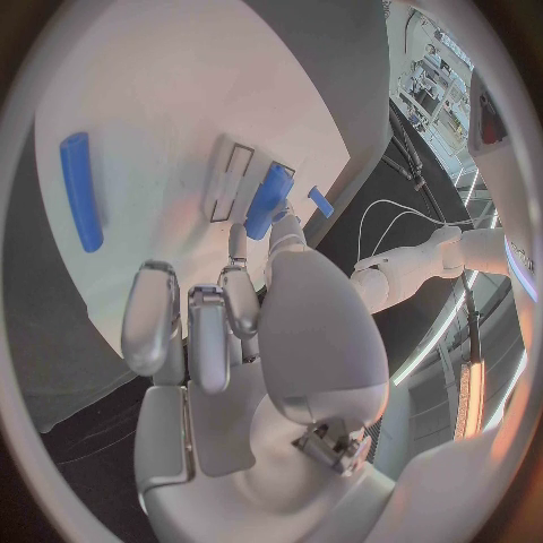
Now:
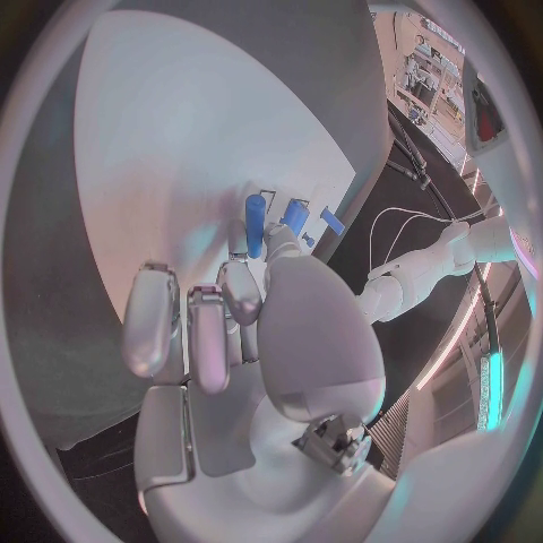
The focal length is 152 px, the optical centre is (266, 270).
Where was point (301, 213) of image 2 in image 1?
[285, 181]
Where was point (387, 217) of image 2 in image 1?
[379, 209]
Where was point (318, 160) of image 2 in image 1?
[309, 129]
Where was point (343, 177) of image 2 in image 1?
[337, 159]
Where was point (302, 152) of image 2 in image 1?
[291, 115]
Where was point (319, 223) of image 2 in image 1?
[307, 202]
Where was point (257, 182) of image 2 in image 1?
[233, 136]
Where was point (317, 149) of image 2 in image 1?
[308, 117]
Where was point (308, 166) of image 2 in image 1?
[297, 134]
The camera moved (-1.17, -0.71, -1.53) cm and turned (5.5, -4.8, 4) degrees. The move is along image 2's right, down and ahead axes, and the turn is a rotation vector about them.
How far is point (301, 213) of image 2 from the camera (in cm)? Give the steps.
Same point in image 1: (285, 181)
Lens distortion: too large to triangulate
Depth by eye ≈ 14.3 cm
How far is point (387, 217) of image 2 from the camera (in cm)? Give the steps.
Same point in image 1: (379, 209)
Lens distortion: too large to triangulate
Depth by eye ≈ 55.1 cm
